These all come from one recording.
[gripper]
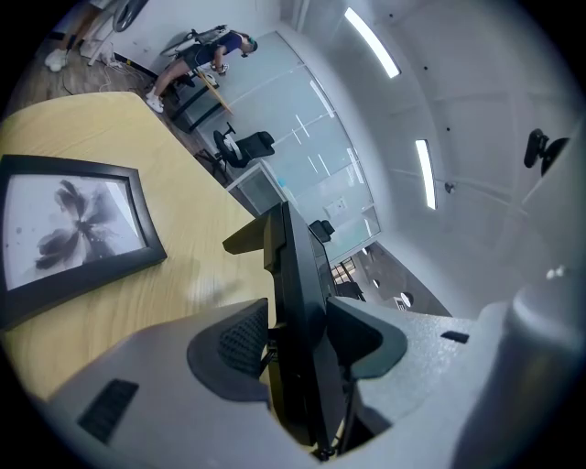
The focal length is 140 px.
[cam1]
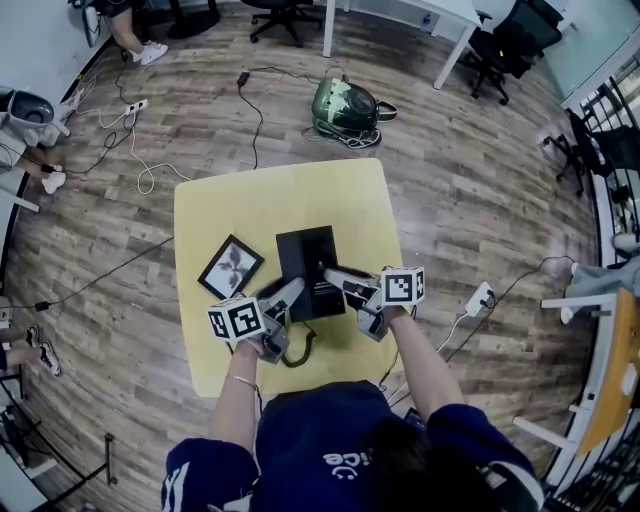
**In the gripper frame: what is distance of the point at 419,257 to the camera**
The depth is 2.55 m.

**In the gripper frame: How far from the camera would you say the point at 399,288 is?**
Roughly 4.89 m from the viewpoint.

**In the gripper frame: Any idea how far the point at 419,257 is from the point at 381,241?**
That's roughly 1.11 m.

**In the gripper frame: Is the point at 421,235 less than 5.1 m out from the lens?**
yes

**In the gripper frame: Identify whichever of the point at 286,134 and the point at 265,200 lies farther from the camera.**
Probably the point at 265,200.

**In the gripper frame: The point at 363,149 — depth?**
The point at 363,149 sits about 2.50 m away.

